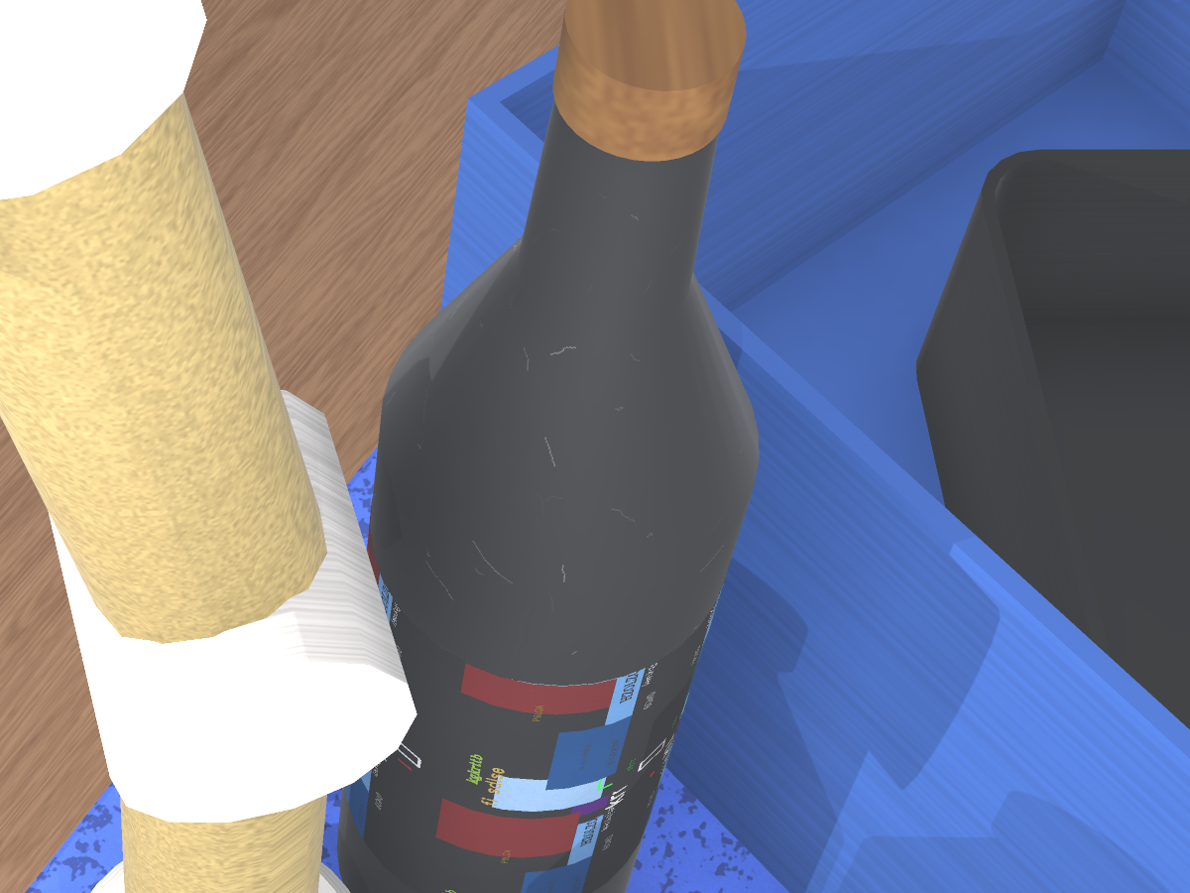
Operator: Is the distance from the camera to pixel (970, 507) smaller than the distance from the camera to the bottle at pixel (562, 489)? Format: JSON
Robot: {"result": false}
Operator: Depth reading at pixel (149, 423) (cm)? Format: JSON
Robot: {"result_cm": 38.5}
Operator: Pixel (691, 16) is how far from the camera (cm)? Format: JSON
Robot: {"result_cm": 42.6}
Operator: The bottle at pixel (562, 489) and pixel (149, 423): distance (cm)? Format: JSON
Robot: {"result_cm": 11.6}
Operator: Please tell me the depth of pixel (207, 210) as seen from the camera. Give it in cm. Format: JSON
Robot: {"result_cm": 37.0}
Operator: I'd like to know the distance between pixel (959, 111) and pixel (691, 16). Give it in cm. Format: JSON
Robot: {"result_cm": 38.5}
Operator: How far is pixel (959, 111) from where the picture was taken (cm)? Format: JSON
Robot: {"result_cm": 79.7}
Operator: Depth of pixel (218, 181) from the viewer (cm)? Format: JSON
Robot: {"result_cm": 162.4}
